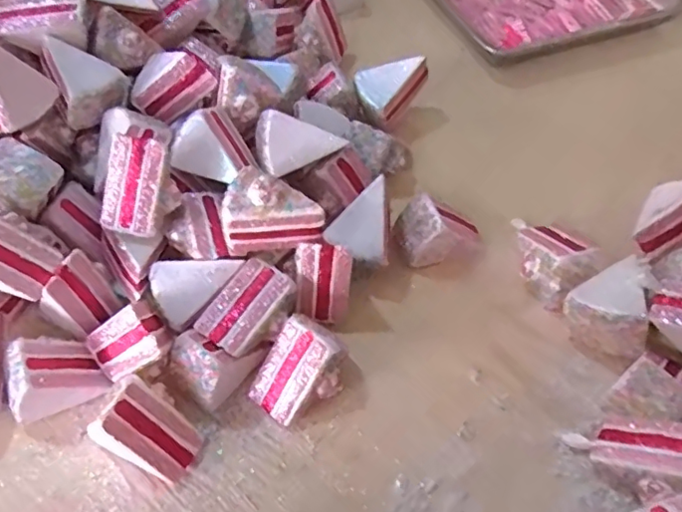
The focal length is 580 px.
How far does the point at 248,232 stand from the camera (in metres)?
0.535

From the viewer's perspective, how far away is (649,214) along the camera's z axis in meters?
0.654

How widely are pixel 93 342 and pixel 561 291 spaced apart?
45.4cm

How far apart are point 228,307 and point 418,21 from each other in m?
0.615

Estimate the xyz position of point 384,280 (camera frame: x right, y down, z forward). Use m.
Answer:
(0.045, 0.026, 0.630)

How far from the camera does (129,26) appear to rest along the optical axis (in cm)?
66.4

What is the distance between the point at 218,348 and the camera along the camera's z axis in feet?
1.689

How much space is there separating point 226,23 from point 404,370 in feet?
1.663

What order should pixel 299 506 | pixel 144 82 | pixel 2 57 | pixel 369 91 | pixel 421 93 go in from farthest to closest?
1. pixel 421 93
2. pixel 369 91
3. pixel 144 82
4. pixel 2 57
5. pixel 299 506

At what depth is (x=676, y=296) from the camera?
0.546 meters

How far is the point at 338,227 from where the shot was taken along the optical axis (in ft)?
1.987

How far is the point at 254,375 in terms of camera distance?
1.807 ft

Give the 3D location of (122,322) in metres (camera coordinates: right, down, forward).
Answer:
(-0.190, 0.058, 0.492)

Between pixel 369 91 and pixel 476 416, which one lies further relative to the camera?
pixel 369 91

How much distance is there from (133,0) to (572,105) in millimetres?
585

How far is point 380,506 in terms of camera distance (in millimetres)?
498

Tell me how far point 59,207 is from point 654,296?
0.583 m

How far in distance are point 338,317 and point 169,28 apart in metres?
0.438

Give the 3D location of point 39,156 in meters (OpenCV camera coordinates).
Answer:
(-0.298, -0.098, 0.552)

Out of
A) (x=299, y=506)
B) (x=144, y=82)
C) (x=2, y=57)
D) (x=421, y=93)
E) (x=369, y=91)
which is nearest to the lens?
(x=299, y=506)

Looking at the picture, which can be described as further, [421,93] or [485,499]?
[421,93]

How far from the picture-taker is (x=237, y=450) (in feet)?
1.689

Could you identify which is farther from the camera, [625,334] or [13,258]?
[625,334]
